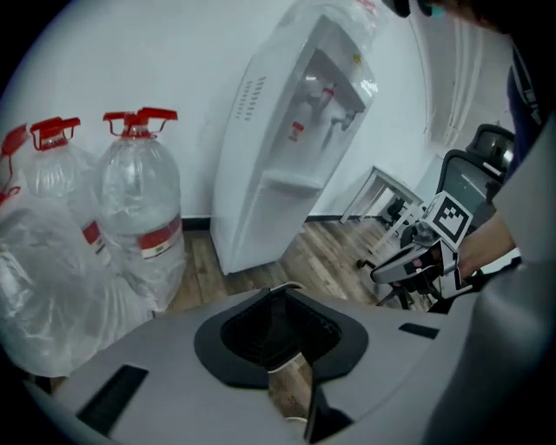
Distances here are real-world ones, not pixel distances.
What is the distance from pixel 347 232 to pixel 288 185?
4.304 ft

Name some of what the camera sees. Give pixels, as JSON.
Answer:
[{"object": "water dispenser", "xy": [295, 139]}]

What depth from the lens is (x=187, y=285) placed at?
40.2cm

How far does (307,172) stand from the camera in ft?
1.232

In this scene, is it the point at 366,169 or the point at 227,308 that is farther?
the point at 366,169

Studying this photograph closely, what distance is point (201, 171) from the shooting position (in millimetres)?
443

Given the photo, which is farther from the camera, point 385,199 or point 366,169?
point 385,199

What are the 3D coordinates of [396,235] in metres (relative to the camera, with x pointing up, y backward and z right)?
(-0.288, -2.627, 2.997)

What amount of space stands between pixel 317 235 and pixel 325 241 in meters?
0.083

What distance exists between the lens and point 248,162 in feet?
0.885

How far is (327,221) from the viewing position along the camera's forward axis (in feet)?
4.532

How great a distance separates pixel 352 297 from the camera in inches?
26.27

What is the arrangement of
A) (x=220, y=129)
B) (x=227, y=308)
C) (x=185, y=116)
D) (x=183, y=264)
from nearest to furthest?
(x=227, y=308) < (x=185, y=116) < (x=220, y=129) < (x=183, y=264)

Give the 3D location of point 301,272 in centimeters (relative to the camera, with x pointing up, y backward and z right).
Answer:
(-26.8, -68.6, 13.3)

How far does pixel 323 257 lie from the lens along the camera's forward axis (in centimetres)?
86.1

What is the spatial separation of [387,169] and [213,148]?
1991 mm

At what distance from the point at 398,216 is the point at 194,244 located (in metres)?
3.928

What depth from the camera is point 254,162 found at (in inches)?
10.05
